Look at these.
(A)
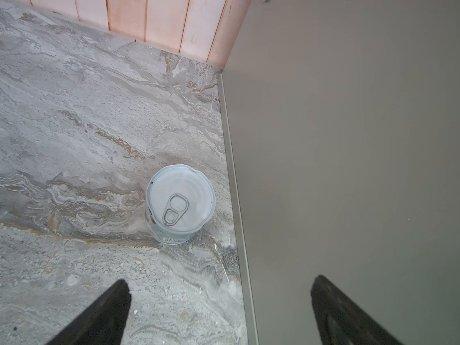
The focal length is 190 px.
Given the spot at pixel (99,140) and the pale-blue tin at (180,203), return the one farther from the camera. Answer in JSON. {"value": "spot at pixel (99,140)"}
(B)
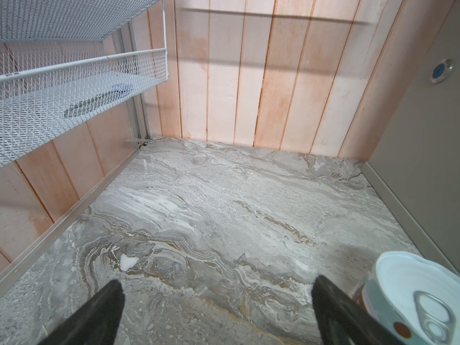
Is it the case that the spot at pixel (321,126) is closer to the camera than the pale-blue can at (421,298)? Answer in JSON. {"value": false}
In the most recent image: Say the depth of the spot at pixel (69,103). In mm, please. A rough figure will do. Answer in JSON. {"value_mm": 193}
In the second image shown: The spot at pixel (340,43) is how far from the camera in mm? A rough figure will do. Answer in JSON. {"value_mm": 380}
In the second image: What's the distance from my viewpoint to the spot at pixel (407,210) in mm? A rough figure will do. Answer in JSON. {"value_mm": 291}
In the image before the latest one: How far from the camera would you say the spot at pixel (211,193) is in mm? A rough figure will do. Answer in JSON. {"value_mm": 222}
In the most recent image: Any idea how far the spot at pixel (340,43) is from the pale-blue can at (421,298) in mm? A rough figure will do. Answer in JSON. {"value_mm": 390}
